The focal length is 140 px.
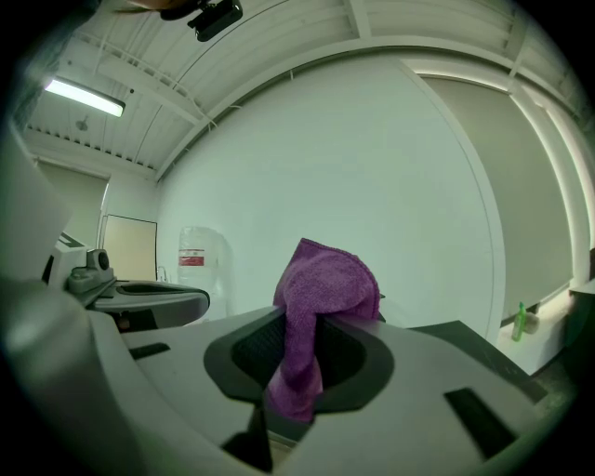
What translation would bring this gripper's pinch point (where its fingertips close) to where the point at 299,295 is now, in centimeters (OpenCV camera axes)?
(0.8, -1.2, -1.1)

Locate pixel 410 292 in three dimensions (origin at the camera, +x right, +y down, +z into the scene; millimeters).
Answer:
(445, 220, 448)

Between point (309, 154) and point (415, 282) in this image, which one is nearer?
point (415, 282)

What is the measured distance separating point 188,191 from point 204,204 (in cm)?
53.8

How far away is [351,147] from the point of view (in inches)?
23.48

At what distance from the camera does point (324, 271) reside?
9.9 cm

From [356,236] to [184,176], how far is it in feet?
7.183

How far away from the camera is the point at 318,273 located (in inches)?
3.90

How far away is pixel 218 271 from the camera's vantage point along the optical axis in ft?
3.070

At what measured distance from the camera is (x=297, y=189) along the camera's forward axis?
718mm

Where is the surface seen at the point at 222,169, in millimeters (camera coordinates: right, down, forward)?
(-661, -589, 1073)

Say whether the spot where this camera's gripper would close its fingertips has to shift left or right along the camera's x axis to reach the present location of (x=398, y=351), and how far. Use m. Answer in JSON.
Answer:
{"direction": "right", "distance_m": 0.049}

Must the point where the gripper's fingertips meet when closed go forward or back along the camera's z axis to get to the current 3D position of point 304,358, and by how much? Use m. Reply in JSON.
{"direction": "back", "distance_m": 0.020}

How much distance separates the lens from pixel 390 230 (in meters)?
0.507

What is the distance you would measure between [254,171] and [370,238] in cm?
82.3

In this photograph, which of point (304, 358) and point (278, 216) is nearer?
point (304, 358)

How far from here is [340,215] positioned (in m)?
0.605

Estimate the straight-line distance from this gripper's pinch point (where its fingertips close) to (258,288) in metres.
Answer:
0.740

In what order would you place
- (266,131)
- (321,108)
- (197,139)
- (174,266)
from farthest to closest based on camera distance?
(197,139), (174,266), (266,131), (321,108)

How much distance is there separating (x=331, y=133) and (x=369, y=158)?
266mm

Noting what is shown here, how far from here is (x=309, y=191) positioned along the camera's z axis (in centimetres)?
68.5

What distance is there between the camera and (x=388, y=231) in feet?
1.675

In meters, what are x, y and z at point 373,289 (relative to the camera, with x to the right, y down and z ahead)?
(0.056, 0.039, 0.094)

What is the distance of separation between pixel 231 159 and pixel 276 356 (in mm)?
1321

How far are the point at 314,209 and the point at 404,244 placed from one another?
0.423 m

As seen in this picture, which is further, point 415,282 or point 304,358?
point 415,282

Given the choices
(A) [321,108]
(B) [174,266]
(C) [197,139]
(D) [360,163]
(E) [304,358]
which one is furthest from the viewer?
(C) [197,139]
